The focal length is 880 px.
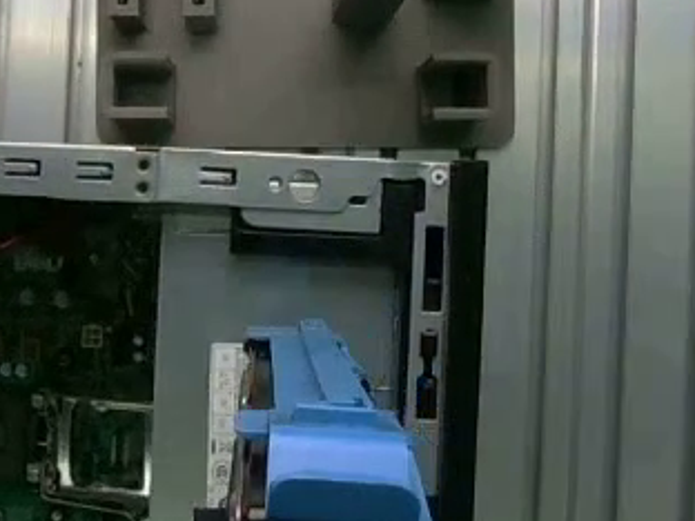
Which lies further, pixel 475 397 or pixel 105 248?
pixel 105 248

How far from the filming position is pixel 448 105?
0.426 meters

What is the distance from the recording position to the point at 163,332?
0.281m

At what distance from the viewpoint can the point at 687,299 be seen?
0.468 meters

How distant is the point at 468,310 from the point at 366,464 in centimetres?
17.2

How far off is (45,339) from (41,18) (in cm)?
16.1

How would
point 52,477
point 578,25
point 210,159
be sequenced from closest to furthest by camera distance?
1. point 210,159
2. point 52,477
3. point 578,25

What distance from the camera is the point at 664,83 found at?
1.517ft

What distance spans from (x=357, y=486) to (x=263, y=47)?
1.155 ft

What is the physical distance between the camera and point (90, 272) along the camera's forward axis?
16.30 inches

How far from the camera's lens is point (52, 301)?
41.3cm

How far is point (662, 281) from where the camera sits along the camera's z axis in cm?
46.6

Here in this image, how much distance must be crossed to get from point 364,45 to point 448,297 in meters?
0.197

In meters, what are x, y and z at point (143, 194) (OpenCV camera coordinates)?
(-0.062, -0.020, 0.264)

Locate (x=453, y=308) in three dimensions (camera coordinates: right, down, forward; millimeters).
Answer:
(32, 15, 279)

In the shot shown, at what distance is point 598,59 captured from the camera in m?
0.458

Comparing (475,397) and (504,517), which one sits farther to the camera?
(504,517)

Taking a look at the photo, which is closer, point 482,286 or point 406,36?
point 482,286

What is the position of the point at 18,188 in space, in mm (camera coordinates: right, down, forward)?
(-100, -22, 259)

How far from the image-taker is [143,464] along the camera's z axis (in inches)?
16.48

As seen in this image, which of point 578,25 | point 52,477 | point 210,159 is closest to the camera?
point 210,159

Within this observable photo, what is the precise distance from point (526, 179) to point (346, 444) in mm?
360

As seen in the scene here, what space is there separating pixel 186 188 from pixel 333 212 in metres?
0.046
